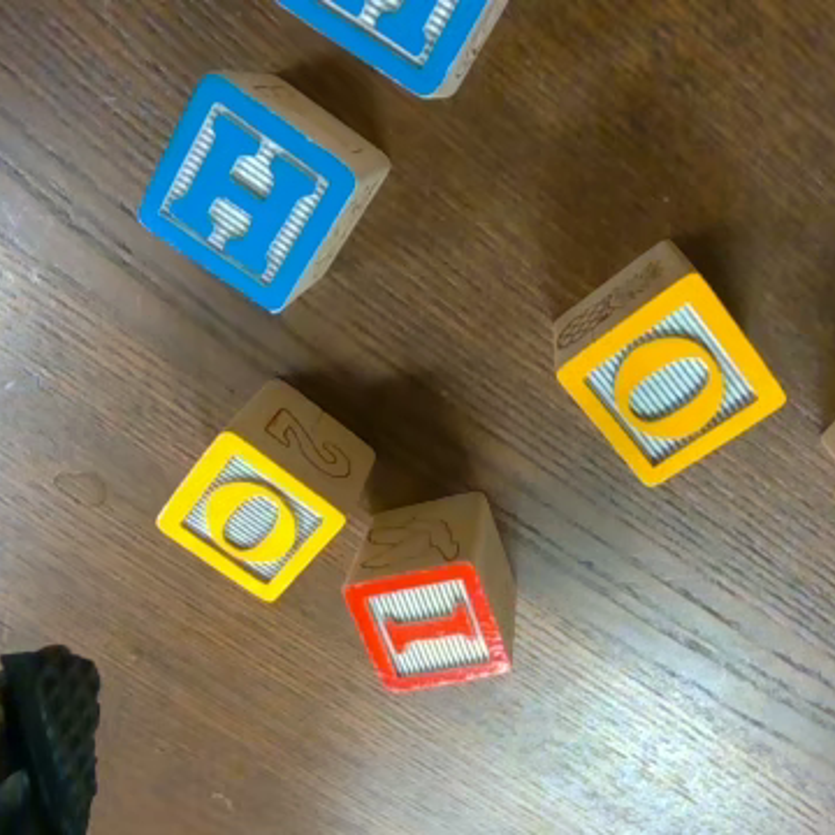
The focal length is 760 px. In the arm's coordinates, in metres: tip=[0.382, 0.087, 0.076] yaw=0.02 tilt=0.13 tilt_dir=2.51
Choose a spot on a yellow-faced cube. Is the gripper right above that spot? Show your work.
Yellow-faced cube: at (664, 374)
Spot straight below the gripper: (502, 432)
Offset right in the image ≈ 0.031 m
Offset up in the image ≈ 0.025 m
Image right, in the arm's axes = (cos(yaw), sin(yaw)) = (cos(0.02), sin(0.02)) = (1.000, 0.020)
Image up, in the arm's axes = (-sin(yaw), cos(yaw)) = (-0.020, 1.000)
Move = offset right × image right + offset up × image up = 0.031 × (1.000, 0.020) + 0.025 × (-0.020, 1.000) = (0.030, 0.026) m
New position = tip + move = (0.382, 0.087) + (0.030, 0.026) = (0.412, 0.113) m
Length of the move = √(0.030² + 0.026²) = 0.040 m
Lined up (within 0.02 m)? 0.040 ≥ 0.02, so no
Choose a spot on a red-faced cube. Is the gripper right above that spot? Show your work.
Red-faced cube: at (432, 590)
Spot straight below the gripper: (502, 432)
Offset right in the image ≈ -0.011 m
Offset up in the image ≈ -0.024 m
Image right, in the arm's axes = (cos(yaw), sin(yaw)) = (cos(0.02), sin(0.02)) = (1.000, 0.020)
Image up, in the arm's axes = (-sin(yaw), cos(yaw)) = (-0.020, 1.000)
Move = offset right × image right + offset up × image up = -0.011 × (1.000, 0.020) + (-0.024) × (-0.020, 1.000) = (-0.011, -0.024) m
New position = tip + move = (0.382, 0.087) + (-0.011, -0.024) = (0.371, 0.063) m
Length of the move = √((-0.011)² + (-0.024)²) = 0.026 m
Lined up (within 0.02 m)? 0.026 ≥ 0.02, so no
